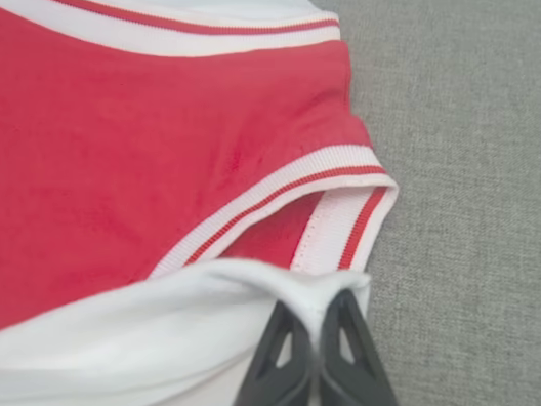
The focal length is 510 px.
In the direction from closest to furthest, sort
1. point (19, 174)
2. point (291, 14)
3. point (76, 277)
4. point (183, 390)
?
point (183, 390) < point (76, 277) < point (19, 174) < point (291, 14)

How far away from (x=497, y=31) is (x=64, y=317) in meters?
0.194

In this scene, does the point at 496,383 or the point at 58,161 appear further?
the point at 58,161

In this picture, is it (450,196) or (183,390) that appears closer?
(183,390)

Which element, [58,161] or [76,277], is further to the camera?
[58,161]

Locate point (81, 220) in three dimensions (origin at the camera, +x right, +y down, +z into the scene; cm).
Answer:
(-5.6, 0.6, 15.4)

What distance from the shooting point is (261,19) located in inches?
7.49

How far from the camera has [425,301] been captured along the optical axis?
0.141 metres

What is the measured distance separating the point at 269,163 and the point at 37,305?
7.7 cm

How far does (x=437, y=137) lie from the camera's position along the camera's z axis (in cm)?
17.6

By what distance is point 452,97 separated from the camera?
0.187m

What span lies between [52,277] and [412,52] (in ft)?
0.504

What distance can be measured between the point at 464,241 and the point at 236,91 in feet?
0.291

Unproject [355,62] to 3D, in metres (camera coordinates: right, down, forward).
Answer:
(0.033, -0.054, 0.201)

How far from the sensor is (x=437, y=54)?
20.1cm

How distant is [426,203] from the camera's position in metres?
0.160

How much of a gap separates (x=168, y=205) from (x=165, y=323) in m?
0.043

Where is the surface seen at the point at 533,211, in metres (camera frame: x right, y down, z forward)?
(0.084, 0.003, 0.157)

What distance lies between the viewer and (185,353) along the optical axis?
121 mm

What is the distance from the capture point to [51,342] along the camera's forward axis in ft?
0.412

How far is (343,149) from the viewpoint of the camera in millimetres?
153

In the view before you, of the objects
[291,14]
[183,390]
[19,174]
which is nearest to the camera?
[183,390]

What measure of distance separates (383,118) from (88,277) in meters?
0.111
